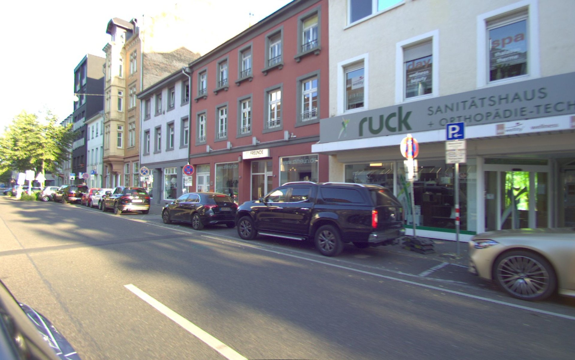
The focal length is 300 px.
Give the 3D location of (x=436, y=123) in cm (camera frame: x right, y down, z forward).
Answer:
(424, -148, 827)

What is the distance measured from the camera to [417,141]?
8037mm

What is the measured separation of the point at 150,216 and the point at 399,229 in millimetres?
14801

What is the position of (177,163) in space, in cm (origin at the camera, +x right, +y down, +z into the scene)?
(-785, -115, 2213)

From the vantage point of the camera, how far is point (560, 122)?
6457mm

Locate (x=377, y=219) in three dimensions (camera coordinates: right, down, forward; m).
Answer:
(2.05, 0.85, 6.50)

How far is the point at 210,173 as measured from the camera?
1879 centimetres

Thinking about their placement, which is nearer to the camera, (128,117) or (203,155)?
(203,155)

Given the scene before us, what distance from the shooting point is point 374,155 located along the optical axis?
1034cm

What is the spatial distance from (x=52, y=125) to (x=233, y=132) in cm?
2866

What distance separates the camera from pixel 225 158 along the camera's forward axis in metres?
17.7

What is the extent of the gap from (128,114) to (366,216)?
29962mm

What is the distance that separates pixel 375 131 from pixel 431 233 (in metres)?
3.59

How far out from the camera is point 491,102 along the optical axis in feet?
24.2

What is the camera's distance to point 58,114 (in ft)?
115

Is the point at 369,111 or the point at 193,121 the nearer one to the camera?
the point at 369,111

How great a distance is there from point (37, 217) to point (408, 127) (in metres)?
17.6

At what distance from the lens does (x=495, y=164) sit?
334 inches

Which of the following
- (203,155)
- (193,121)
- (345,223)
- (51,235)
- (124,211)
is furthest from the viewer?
(193,121)

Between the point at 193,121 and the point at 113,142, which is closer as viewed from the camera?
the point at 193,121

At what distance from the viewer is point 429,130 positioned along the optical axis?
8.33 metres

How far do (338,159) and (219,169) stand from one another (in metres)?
9.22

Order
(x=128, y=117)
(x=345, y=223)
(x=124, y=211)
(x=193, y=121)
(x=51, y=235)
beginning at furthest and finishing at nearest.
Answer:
1. (x=128, y=117)
2. (x=193, y=121)
3. (x=124, y=211)
4. (x=51, y=235)
5. (x=345, y=223)
